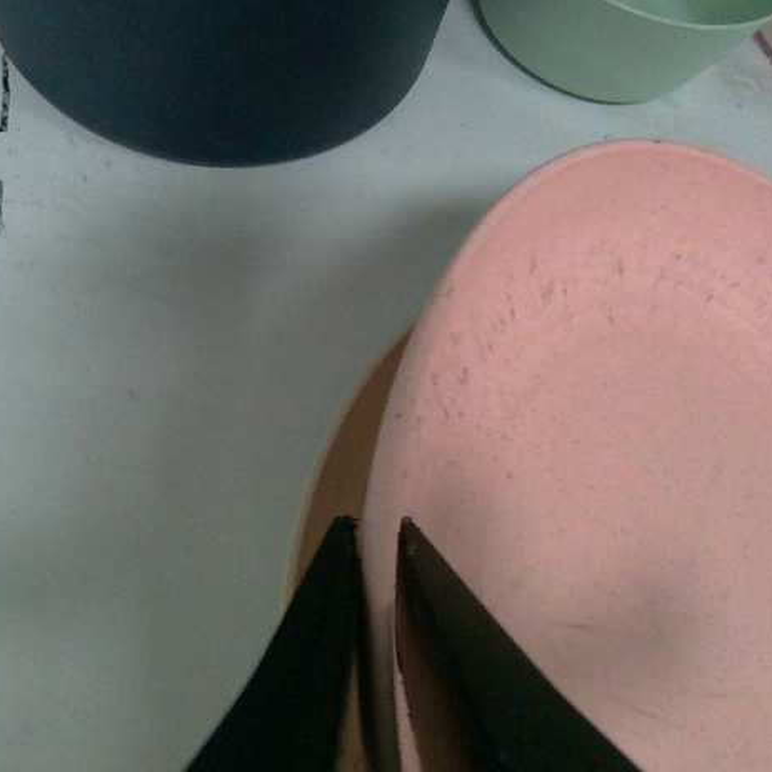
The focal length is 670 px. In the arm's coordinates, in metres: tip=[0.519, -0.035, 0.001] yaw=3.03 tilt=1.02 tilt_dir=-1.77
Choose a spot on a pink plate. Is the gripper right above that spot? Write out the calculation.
Pink plate: at (606, 437)
Where the gripper would land: (358, 522)
Offset right in the image ≈ 0.069 m
Offset up in the image ≈ 0.034 m
Image right, in the arm's axes = (cos(yaw), sin(yaw)) = (cos(3.03), sin(3.03)) = (-0.994, 0.111)
Image up, in the arm's axes = (-sin(yaw), cos(yaw)) = (-0.111, -0.994)
Move = offset right · image right + offset up · image up = 0.069 · (-0.994, 0.111) + 0.034 · (-0.111, -0.994) = (-0.072, -0.026) m
Goal = tip + move = (0.519, -0.035) + (-0.072, -0.026) = (0.447, -0.061) m
Length of the move = √((-0.072)² + (-0.026)²) = 0.077 m
Lined up (within 0.02 m)? 0.077 ≥ 0.02, so no
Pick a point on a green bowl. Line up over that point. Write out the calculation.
Green bowl: at (609, 37)
Where the gripper would land: (358, 522)
Offset right in the image ≈ 0.100 m
Offset up in the image ≈ 0.183 m
Image right, in the arm's axes = (cos(yaw), sin(yaw)) = (cos(3.03), sin(3.03)) = (-0.994, 0.111)
Image up, in the arm's axes = (-sin(yaw), cos(yaw)) = (-0.111, -0.994)
Move = offset right · image right + offset up · image up = 0.100 · (-0.994, 0.111) + 0.183 · (-0.111, -0.994) = (-0.120, -0.171) m
Goal = tip + move = (0.519, -0.035) + (-0.120, -0.171) = (0.399, -0.206) m
Length of the move = √((-0.120)² + (-0.171)²) = 0.209 m
Already lined up (within 0.02 m)? 0.209 ≥ 0.02, so no
